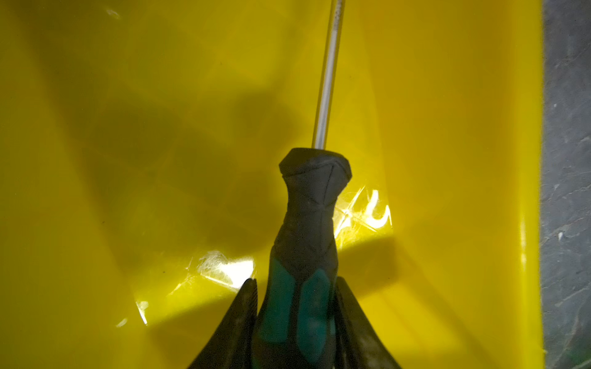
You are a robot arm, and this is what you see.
The depth of point x=163, y=87 is 10.2 cm.
Point x=255, y=156 lies at a distance from point x=68, y=229 of about 8.7 cm.
Measured from the camera, the farther of point x=412, y=225 and point x=267, y=299 is point x=412, y=225.
